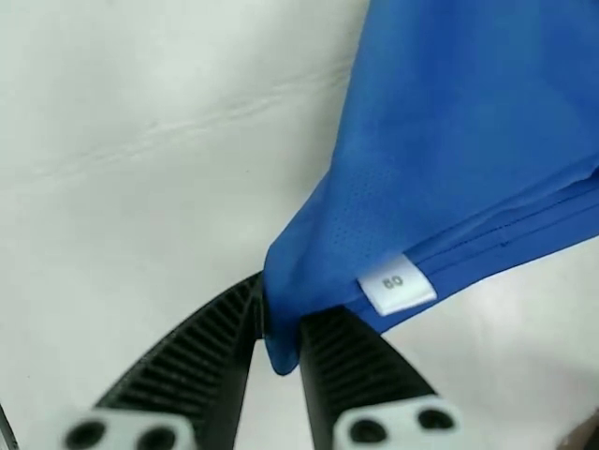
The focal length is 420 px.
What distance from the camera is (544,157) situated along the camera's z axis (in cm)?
17.3

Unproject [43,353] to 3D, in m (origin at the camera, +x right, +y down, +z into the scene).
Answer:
(-0.207, 0.104, 0.344)

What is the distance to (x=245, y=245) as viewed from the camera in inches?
10.61

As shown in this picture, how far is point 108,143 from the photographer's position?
0.928 ft

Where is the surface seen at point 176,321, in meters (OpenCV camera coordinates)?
(-0.086, 0.067, 0.298)

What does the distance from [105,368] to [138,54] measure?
0.230 meters

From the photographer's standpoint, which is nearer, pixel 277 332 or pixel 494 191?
pixel 277 332

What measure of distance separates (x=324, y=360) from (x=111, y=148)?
241 millimetres

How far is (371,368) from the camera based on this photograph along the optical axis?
0.093 m

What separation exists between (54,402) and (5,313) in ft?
0.276

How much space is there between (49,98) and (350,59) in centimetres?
20.7

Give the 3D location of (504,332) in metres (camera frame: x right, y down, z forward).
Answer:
(0.114, 0.059, 0.235)

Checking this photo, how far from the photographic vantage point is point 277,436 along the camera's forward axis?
0.294 metres

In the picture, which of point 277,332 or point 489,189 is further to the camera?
point 489,189

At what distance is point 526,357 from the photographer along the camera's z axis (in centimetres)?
23.5

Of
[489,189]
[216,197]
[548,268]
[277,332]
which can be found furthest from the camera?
[216,197]

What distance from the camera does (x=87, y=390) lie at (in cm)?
33.7

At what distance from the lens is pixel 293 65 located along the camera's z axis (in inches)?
9.33

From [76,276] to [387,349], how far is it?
28.6 cm

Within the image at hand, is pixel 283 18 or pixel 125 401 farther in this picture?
pixel 283 18

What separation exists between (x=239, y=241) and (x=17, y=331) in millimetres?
221

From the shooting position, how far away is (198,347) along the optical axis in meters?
0.098

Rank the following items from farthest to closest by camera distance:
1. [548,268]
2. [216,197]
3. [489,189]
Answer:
[216,197]
[548,268]
[489,189]
